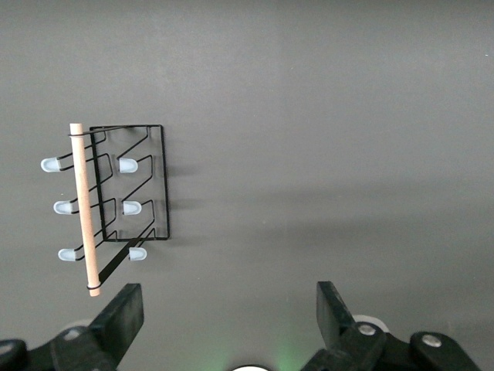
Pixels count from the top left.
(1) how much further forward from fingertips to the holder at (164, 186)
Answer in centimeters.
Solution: 42.1
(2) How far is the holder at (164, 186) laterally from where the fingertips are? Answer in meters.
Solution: 0.156 to the left
